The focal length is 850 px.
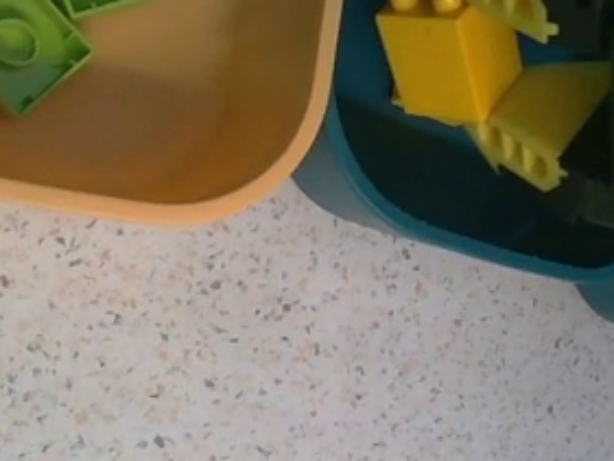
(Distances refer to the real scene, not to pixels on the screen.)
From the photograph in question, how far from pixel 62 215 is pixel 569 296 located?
23.3 cm

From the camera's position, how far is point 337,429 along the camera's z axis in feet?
1.092

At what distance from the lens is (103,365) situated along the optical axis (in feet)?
0.957

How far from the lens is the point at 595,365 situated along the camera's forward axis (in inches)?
15.93

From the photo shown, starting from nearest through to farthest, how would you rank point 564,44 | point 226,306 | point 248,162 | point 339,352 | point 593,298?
1. point 564,44
2. point 248,162
3. point 226,306
4. point 339,352
5. point 593,298

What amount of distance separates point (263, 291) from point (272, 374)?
0.031m

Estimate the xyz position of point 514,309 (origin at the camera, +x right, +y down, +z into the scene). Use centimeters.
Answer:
(9.4, 3.5, 38.0)

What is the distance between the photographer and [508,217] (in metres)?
0.368

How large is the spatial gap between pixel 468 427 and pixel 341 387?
0.069 metres

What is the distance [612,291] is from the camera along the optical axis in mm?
366

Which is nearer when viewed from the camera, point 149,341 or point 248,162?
point 248,162

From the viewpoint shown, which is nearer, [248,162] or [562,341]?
[248,162]

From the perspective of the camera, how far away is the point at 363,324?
0.341m

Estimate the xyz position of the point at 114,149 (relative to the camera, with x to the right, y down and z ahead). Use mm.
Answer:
(-61, -25, 291)

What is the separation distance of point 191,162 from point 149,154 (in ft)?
0.047

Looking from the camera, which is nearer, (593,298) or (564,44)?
(564,44)

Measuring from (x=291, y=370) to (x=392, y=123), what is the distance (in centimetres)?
10.5

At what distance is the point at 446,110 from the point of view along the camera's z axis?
30.0cm

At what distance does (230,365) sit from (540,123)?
0.139 m

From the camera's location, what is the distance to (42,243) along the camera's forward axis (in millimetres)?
285

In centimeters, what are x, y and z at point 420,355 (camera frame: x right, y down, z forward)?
(4.8, 5.2, 35.4)

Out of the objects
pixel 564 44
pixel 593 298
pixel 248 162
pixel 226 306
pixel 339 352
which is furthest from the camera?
pixel 593 298

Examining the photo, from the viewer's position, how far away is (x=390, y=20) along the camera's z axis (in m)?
0.288
